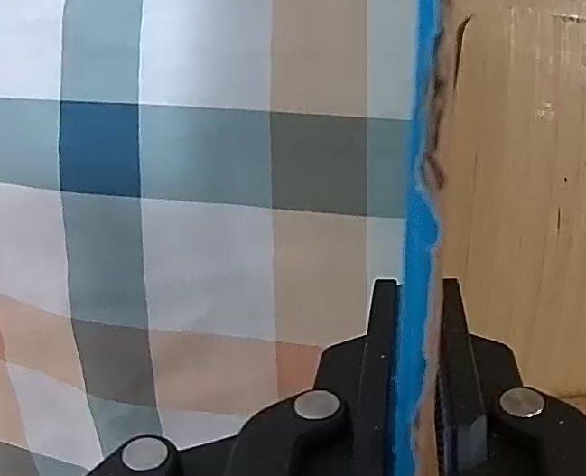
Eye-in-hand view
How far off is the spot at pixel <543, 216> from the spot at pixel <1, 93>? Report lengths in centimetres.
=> Around 19.3cm
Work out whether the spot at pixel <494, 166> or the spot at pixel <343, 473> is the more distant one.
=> The spot at pixel <494, 166>
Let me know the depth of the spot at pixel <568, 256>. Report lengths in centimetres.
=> Around 15.8cm
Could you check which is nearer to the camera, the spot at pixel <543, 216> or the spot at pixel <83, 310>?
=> The spot at pixel <543, 216>
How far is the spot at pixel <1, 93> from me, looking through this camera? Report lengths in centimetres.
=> Around 18.2cm
